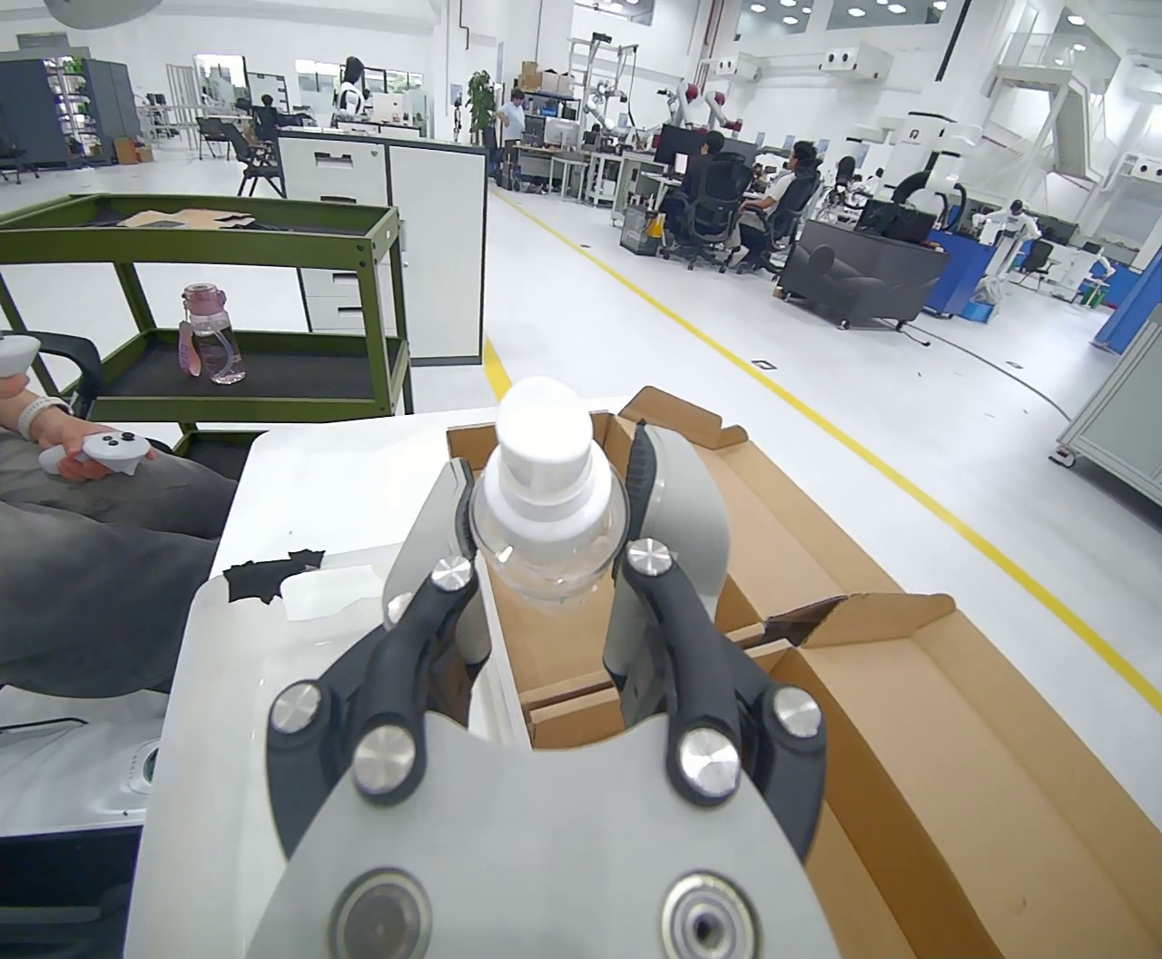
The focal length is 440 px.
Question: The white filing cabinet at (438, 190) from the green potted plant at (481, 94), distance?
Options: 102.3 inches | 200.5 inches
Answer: 200.5 inches

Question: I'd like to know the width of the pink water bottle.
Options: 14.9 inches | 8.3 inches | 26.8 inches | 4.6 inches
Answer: 4.6 inches

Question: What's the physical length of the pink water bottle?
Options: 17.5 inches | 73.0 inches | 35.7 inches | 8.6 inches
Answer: 8.6 inches

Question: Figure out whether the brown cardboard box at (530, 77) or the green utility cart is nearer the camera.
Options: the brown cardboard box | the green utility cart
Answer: the green utility cart

